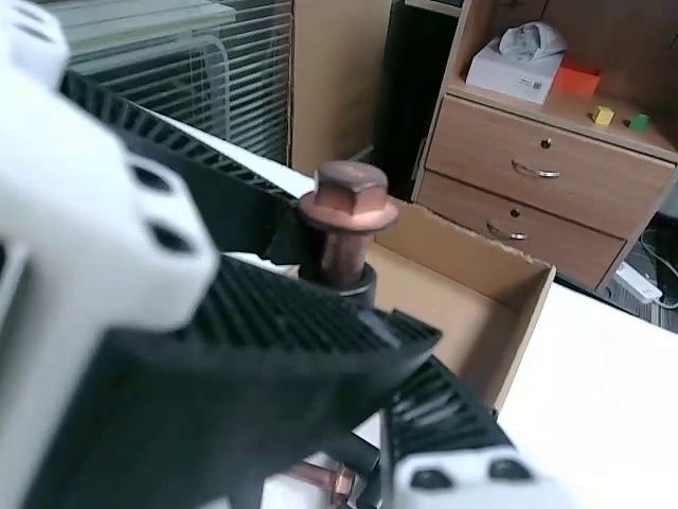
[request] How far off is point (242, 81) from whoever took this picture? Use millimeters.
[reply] roughly 1095 millimeters
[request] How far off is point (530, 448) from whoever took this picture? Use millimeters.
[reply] roughly 298 millimeters
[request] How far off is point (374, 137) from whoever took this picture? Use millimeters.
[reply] roughly 1692 millimeters
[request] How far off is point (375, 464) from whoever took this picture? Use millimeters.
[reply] roughly 257 millimeters
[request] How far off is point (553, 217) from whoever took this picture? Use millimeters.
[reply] roughly 1193 millimeters
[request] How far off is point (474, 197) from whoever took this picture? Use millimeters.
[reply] roughly 1269 millimeters
